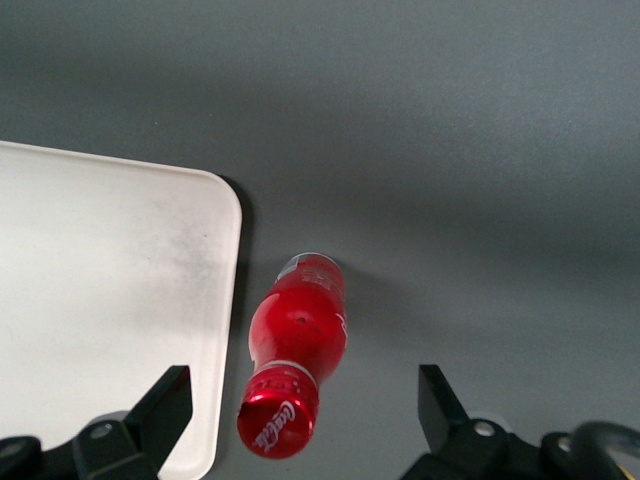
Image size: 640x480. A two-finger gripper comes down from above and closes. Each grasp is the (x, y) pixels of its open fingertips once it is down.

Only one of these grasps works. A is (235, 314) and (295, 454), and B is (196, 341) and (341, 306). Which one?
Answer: A

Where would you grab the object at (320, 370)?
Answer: [[228, 351], [346, 372]]

